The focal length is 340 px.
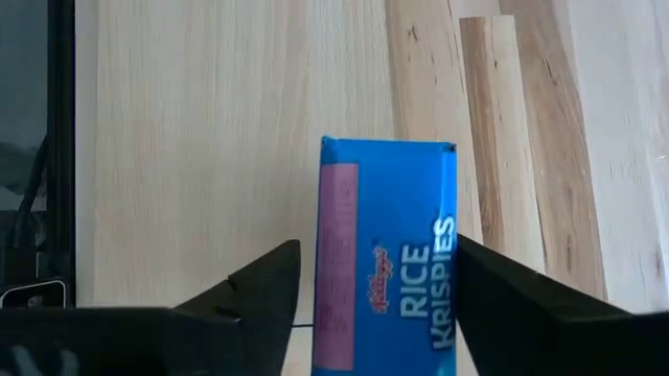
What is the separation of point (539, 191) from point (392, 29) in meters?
0.173

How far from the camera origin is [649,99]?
0.867 ft

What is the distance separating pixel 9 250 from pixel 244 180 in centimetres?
16.9

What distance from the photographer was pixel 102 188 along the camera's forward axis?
0.223 meters

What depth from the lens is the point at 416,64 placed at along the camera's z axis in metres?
0.272

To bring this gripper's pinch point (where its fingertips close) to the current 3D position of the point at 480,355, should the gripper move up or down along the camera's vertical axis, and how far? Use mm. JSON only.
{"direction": "down", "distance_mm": 22}

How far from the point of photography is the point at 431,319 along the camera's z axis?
8.6cm

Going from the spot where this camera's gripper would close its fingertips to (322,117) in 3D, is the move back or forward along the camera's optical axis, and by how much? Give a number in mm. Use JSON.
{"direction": "forward", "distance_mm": 117}

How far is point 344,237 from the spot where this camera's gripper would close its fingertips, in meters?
0.024

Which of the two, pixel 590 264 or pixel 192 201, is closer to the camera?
pixel 192 201

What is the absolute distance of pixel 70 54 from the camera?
0.274 metres

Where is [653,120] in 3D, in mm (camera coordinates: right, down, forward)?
(244, -53, 263)

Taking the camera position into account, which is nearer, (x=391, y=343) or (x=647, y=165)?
(x=391, y=343)

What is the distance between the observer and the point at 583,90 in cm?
26.6

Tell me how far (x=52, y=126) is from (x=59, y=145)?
0.65 inches

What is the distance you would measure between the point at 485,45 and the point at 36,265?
1.231 feet

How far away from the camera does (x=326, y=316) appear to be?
0.290 ft

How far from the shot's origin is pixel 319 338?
0.293 ft

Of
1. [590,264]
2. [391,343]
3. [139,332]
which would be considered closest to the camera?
[139,332]

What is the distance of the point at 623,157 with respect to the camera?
0.261 m

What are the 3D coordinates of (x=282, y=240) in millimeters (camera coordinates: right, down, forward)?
(-38, 33, 221)

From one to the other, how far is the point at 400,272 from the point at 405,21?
24.9cm

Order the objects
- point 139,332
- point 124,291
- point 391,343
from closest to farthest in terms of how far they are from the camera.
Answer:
point 139,332 → point 391,343 → point 124,291

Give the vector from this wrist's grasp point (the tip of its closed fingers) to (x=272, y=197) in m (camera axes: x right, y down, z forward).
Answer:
(-0.055, -0.013, 0.114)

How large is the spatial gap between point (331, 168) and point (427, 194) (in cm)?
2.6

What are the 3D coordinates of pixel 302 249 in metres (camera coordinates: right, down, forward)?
(-0.025, 0.039, 0.221)
